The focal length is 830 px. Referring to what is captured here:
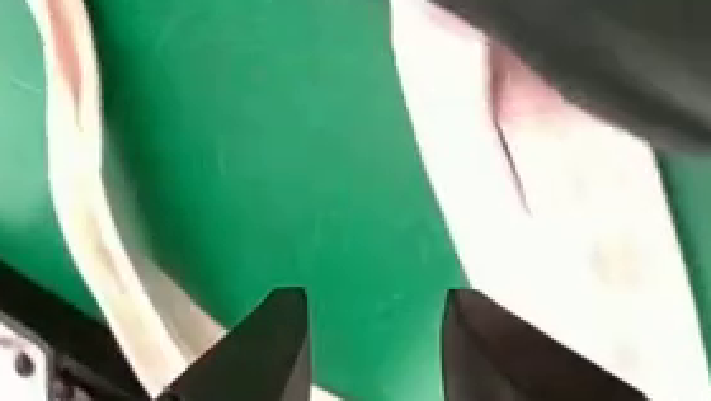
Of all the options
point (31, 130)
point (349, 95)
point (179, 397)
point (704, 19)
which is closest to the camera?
point (179, 397)

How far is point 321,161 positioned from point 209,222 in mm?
43

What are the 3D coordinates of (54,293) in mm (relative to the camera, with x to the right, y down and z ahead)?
(-103, 32, 271)

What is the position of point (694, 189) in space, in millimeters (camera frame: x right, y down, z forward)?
(62, -2, 159)

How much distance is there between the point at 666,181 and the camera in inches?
6.35

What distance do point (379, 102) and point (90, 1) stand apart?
88 millimetres

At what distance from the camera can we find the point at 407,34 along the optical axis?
0.17m

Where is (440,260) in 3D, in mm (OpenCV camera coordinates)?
(19, 14, 192)

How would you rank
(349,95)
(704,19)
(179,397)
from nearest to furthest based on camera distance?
(179,397) → (704,19) → (349,95)

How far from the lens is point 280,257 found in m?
0.22

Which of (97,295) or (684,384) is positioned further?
(97,295)

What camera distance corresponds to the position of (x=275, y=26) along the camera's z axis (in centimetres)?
19.0

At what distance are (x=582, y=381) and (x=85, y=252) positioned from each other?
177mm

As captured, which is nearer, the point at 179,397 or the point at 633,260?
the point at 179,397

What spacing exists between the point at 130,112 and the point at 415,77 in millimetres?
89

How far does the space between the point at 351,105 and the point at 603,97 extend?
0.185 ft

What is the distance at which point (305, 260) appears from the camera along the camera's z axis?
21.3 cm

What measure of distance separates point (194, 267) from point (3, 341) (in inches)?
3.04

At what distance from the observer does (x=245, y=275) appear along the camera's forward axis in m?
0.23

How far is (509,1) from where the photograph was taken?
154 mm

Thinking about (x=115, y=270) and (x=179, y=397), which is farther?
(x=115, y=270)

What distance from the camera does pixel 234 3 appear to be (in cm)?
19.3

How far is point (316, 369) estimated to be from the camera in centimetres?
22.5
